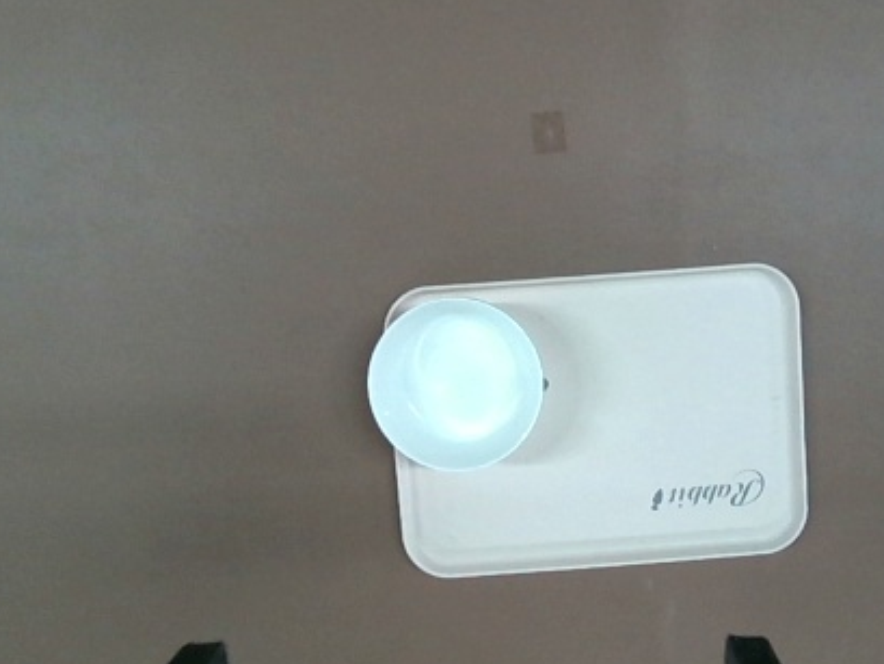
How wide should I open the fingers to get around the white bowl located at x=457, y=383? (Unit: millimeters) 120 mm
